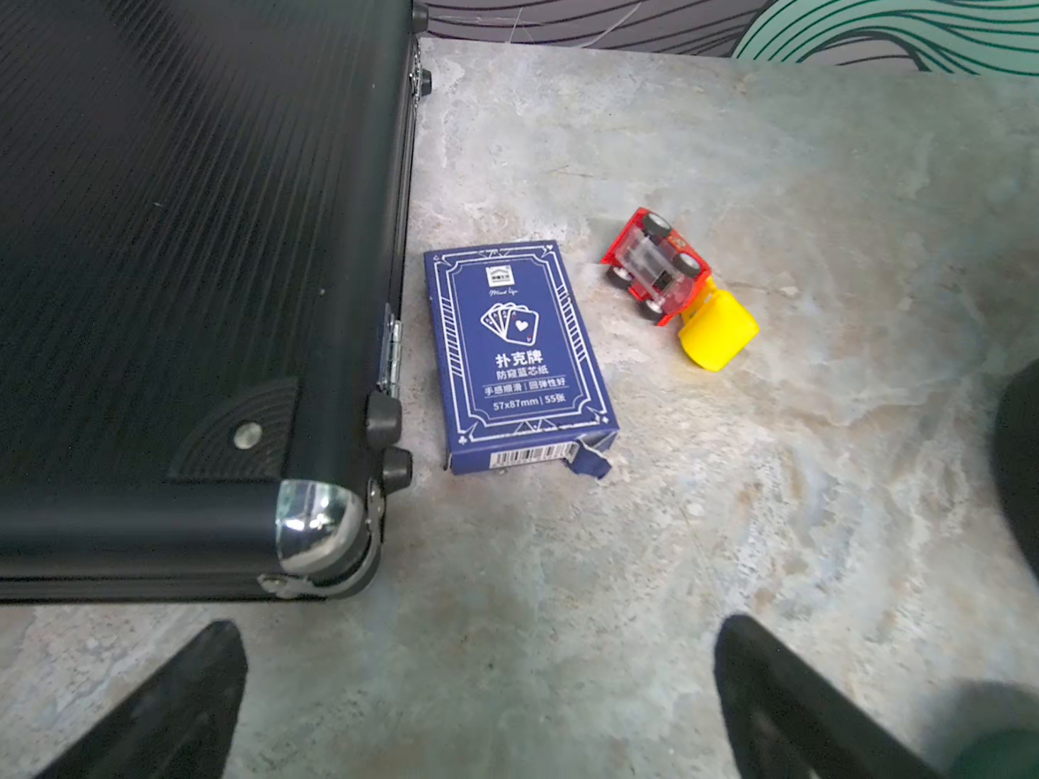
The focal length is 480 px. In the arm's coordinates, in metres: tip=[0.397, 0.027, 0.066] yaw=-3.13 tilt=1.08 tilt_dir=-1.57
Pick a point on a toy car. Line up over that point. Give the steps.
Toy car: at (655, 263)
Going straight down, the gripper lands at: (476, 662)
Error right in the image ≈ 0.076 m
Error up in the image ≈ 0.136 m
Image right, in the arm's axes = (cos(yaw), sin(yaw)) = (cos(-3.13), sin(-3.13)) = (-1.000, -0.012)
Image up, in the arm's axes = (-sin(yaw), cos(yaw)) = (0.012, -1.000)
Move = error right * image right + error up * image up = 0.076 * (-1.000, -0.012) + 0.136 * (0.012, -1.000) = (-0.074, -0.137) m
New position = tip + move = (0.397, 0.027) + (-0.074, -0.137) = (0.323, -0.110) m
Length of the move = sqrt((-0.074)^2 + (-0.137)^2) = 0.156 m
Lined up before the move (within 0.02 m)? 0.156 >= 0.02, so no
